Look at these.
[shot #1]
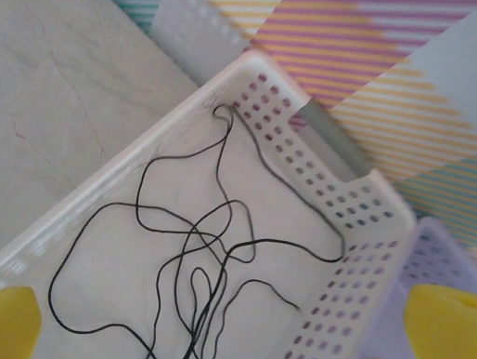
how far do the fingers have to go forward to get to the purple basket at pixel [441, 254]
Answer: approx. 189 mm
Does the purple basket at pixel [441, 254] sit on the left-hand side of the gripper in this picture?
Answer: no
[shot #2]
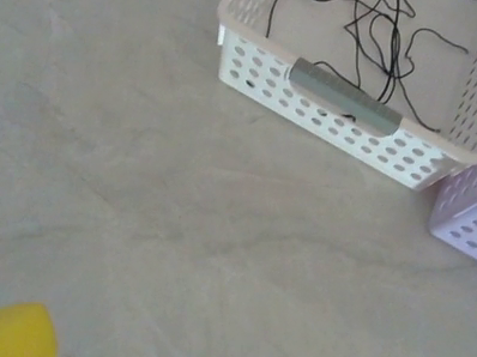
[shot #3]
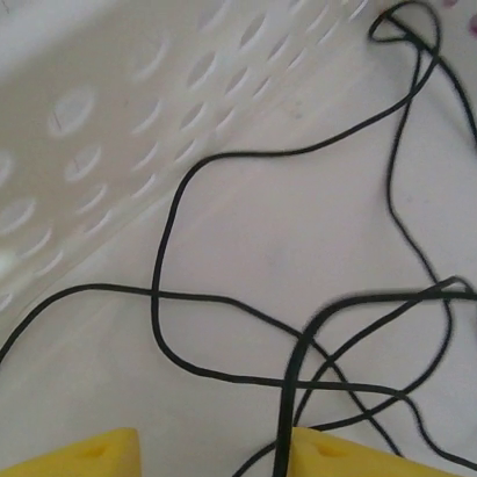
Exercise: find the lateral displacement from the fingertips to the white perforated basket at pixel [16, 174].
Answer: left 29 mm
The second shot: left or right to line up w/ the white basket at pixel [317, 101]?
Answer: right
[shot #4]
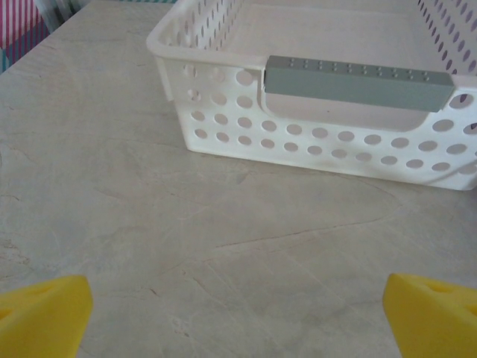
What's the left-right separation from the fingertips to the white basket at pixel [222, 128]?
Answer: left 7 mm
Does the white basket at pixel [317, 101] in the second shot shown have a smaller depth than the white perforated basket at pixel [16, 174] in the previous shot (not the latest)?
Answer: no
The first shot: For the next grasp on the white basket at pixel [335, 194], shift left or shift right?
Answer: right
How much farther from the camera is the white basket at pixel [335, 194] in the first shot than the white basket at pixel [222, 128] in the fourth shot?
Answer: 163 mm
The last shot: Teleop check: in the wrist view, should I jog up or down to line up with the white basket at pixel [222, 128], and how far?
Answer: up 22 mm
